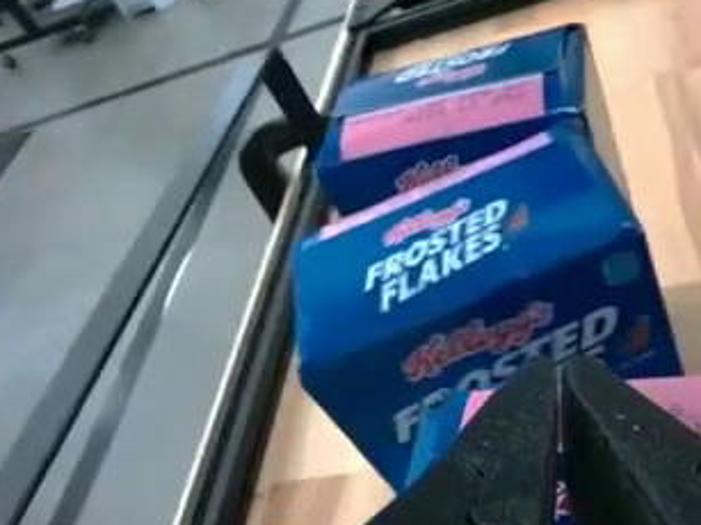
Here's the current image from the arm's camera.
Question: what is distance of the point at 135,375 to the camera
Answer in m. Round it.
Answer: 2.0

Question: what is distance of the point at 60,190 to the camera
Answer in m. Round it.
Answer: 2.9

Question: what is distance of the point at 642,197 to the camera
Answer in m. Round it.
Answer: 0.4

